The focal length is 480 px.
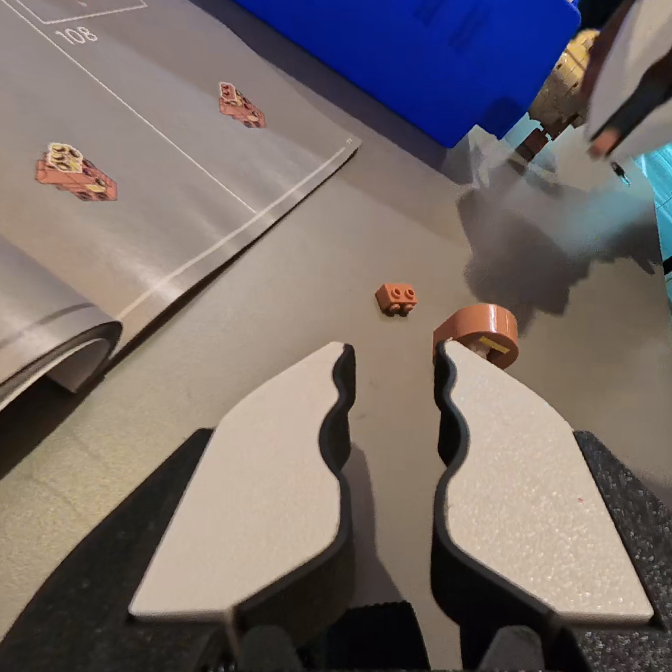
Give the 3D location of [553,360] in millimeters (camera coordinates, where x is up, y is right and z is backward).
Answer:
(-16, 128, -266)

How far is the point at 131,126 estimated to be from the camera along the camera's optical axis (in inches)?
7.75

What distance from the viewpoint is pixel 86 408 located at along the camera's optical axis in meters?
0.14

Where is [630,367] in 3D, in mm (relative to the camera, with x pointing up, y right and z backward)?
(-23, 207, -310)

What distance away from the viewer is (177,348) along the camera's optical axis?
0.16 metres

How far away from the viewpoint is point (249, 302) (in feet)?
0.60

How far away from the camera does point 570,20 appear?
0.25m

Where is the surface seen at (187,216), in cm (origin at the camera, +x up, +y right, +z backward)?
(4.0, -5.0, -18.3)

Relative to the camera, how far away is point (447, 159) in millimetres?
325

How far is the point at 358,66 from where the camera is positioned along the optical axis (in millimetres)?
298

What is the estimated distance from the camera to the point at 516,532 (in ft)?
0.22

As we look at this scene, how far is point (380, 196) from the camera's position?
26.3 centimetres
